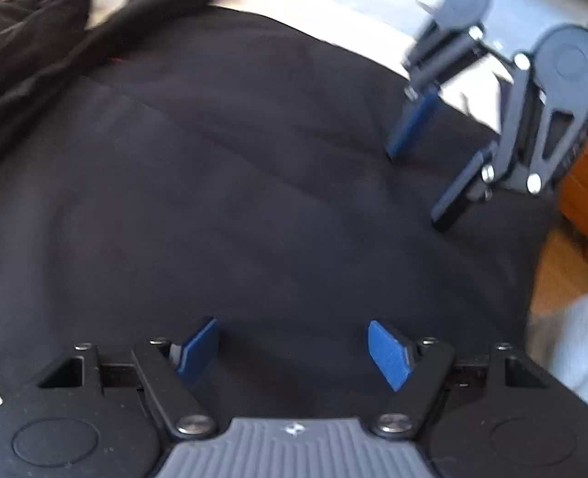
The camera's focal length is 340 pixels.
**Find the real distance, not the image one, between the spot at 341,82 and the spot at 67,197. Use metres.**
Best guess: 0.209 m.

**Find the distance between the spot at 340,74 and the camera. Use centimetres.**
24.6 cm from the camera.

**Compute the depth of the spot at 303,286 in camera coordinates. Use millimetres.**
Its depth is about 168 mm.

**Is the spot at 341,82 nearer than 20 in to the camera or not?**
yep

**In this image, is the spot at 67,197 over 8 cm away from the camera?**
yep

